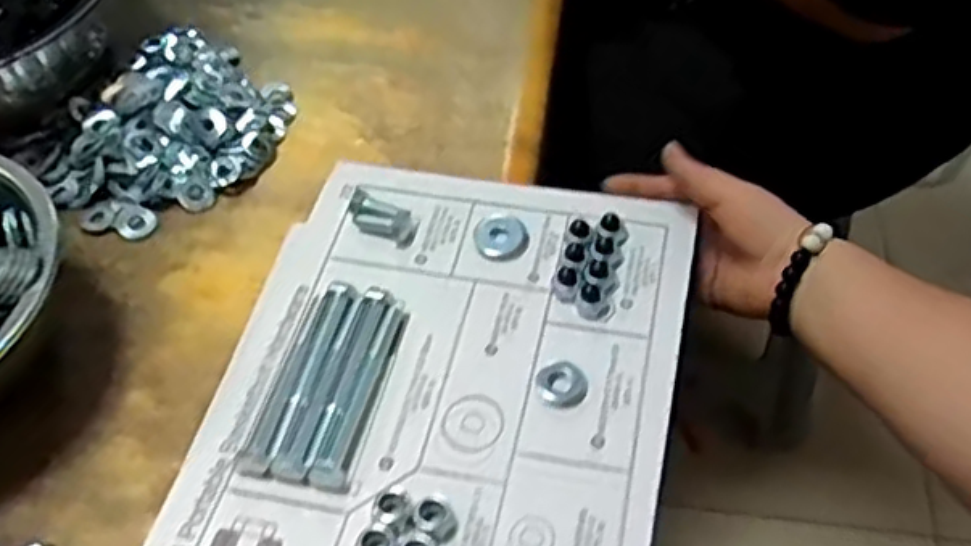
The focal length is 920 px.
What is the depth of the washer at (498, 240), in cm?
52.7
